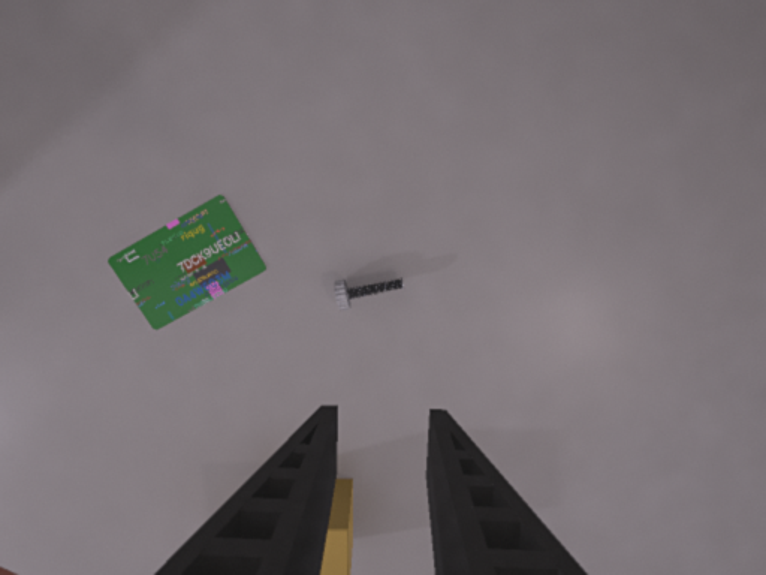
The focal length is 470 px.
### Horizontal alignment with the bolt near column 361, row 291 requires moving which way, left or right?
For the bolt near column 361, row 291, it's left.

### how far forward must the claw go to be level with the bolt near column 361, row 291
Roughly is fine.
It's 19 centimeters.

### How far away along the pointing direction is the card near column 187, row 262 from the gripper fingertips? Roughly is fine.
20 centimeters or so.

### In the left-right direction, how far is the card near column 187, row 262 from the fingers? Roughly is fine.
13 centimeters to the left, roughly.

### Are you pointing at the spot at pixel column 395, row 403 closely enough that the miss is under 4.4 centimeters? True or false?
false

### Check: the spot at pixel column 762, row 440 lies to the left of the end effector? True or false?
false

